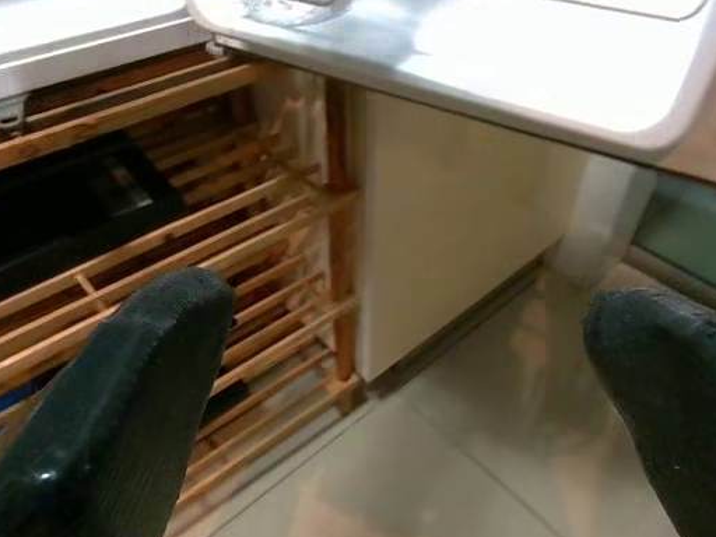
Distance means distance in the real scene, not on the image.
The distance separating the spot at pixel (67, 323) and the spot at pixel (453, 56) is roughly 43.6 centimeters.
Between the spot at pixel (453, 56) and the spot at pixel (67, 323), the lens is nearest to the spot at pixel (453, 56).
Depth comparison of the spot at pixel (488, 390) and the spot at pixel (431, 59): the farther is the spot at pixel (488, 390).
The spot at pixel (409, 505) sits 83.7 centimeters from the camera.
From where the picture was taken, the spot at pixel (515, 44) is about 30.6 centimeters away.
